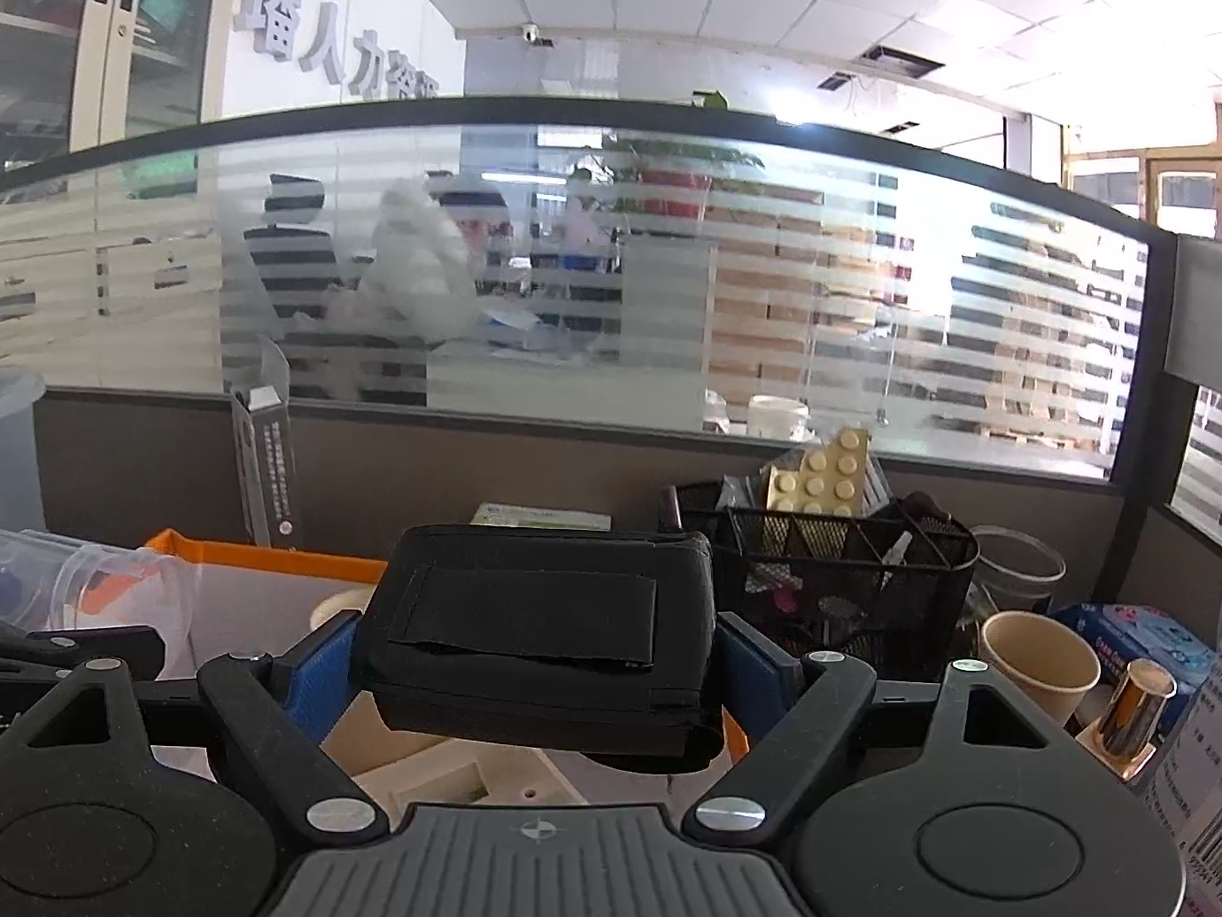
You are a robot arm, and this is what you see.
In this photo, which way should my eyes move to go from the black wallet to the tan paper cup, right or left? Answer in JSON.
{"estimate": "right"}

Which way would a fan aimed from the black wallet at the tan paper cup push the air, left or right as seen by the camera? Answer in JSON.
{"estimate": "right"}

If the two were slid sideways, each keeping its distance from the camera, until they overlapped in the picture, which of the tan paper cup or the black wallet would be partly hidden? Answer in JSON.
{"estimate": "the tan paper cup"}

